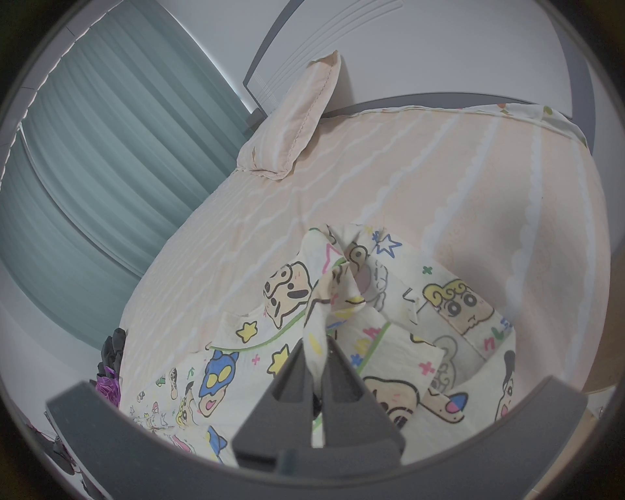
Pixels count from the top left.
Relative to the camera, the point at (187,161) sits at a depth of 1059 mm.
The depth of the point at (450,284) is 98 mm.
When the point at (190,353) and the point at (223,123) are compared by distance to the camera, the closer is the point at (190,353).
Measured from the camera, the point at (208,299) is 234 mm away.
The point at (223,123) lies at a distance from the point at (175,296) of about 1468 mm.
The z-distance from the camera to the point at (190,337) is 204 mm.
